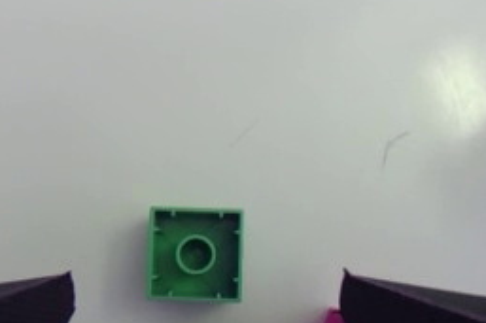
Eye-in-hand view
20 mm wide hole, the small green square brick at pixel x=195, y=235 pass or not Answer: no
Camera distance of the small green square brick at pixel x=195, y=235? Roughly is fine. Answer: about 142 mm
